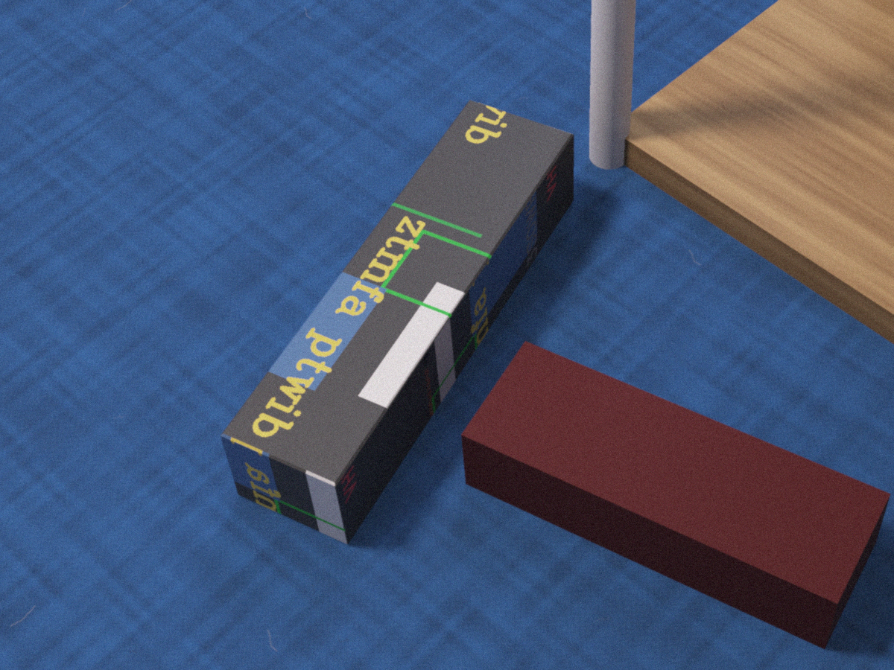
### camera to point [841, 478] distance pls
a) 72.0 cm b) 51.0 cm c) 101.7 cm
b) 51.0 cm

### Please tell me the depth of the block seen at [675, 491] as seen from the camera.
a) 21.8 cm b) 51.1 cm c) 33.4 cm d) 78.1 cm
b) 51.1 cm

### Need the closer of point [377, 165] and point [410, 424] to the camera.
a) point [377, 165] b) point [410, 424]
b) point [410, 424]

